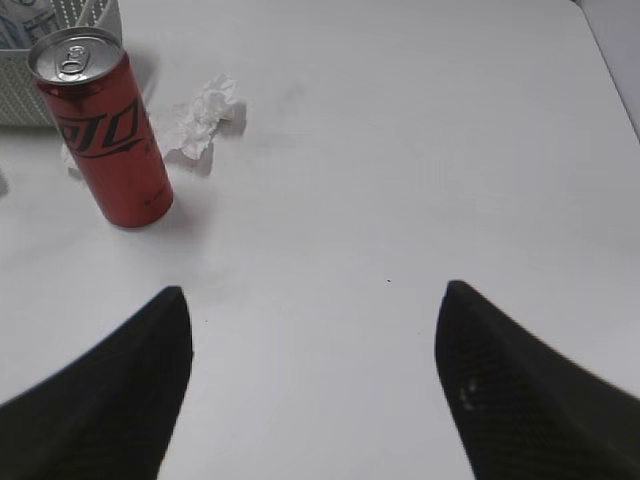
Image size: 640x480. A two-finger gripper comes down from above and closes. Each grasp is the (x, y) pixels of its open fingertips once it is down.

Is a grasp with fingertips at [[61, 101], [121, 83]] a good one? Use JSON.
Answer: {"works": false, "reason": "too_narrow"}

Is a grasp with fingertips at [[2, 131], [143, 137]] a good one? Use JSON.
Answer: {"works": false, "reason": "slips"}

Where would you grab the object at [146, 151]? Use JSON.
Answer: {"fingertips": [[26, 110], [153, 76]]}

